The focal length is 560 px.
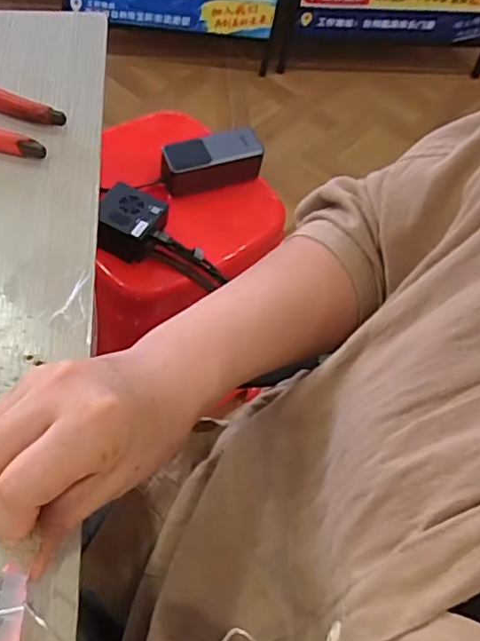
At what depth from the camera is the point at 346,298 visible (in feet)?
1.129

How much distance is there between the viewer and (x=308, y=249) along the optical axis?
13.87 inches

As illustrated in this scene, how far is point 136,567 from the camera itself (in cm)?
39.1

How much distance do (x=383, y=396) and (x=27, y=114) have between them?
0.963ft

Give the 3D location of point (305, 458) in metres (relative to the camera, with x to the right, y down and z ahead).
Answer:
(0.030, 0.074, 0.307)

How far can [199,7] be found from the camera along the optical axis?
1458 mm

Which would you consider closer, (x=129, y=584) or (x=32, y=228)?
(x=32, y=228)

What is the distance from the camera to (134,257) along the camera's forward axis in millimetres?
662

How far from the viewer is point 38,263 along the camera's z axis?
0.324 m

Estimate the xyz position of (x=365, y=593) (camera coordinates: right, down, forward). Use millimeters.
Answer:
(43, 100, 216)

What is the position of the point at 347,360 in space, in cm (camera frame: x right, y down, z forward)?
(4.9, 2.1, 30.0)

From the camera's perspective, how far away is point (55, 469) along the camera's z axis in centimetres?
19.6

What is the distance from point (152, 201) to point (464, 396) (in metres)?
0.493

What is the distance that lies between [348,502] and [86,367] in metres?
0.121

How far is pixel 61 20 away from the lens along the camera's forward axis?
0.443 meters

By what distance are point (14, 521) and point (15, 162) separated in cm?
25.4

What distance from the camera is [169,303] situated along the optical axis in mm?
663

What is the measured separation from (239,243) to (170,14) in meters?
0.972

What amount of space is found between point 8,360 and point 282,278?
0.162m

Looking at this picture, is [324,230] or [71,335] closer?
[71,335]
